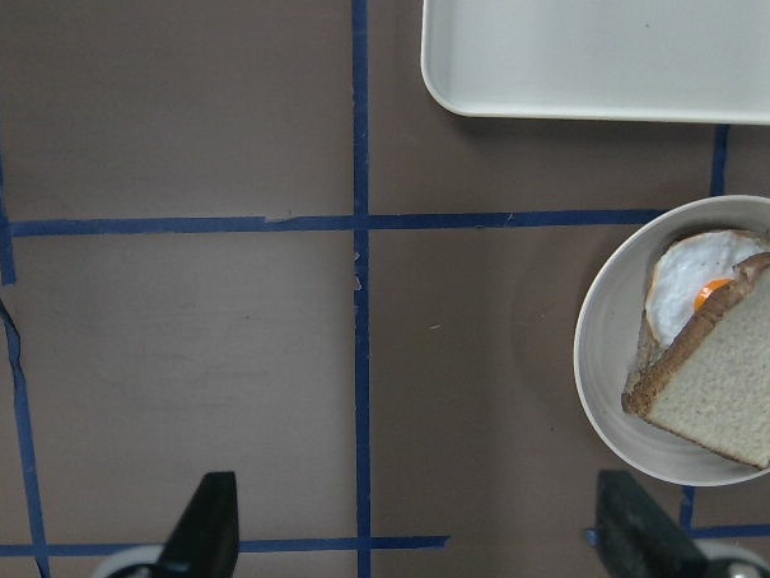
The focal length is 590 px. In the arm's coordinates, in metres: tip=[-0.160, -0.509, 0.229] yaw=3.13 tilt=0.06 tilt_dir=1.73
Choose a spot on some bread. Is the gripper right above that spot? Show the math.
Bread: at (703, 392)
Going straight down, the gripper lands at: (380, 299)
Error right in the image ≈ 0.205 m
Error up in the image ≈ -0.056 m
Image right, in the arm's axes = (cos(yaw), sin(yaw)) = (cos(3.13), sin(3.13)) = (-1.000, 0.012)
Image up, in the arm's axes = (-sin(yaw), cos(yaw)) = (-0.012, -1.000)
Move = error right · image right + error up · image up = 0.205 · (-1.000, 0.012) + (-0.056) · (-0.012, -1.000) = (-0.204, 0.058) m
Goal = tip + move = (-0.160, -0.509) + (-0.204, 0.058) = (-0.364, -0.451) m
Distance to move = √((-0.204)² + 0.058²) = 0.212 m
Lined up (within 0.02 m)? 0.212 ≥ 0.02, so no
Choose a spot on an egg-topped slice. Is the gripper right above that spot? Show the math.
Egg-topped slice: at (695, 266)
Going straight down, the gripper lands at: (380, 299)
Error right in the image ≈ 0.203 m
Error up in the image ≈ 0.023 m
Image right, in the arm's axes = (cos(yaw), sin(yaw)) = (cos(3.13), sin(3.13)) = (-1.000, 0.012)
Image up, in the arm's axes = (-sin(yaw), cos(yaw)) = (-0.012, -1.000)
Move = error right · image right + error up · image up = 0.203 · (-1.000, 0.012) + 0.023 · (-0.012, -1.000) = (-0.203, -0.021) m
Goal = tip + move = (-0.160, -0.509) + (-0.203, -0.021) = (-0.363, -0.530) m
Distance to move = √((-0.203)² + (-0.021)²) = 0.204 m
Lined up (within 0.02 m)? 0.204 ≥ 0.02, so no
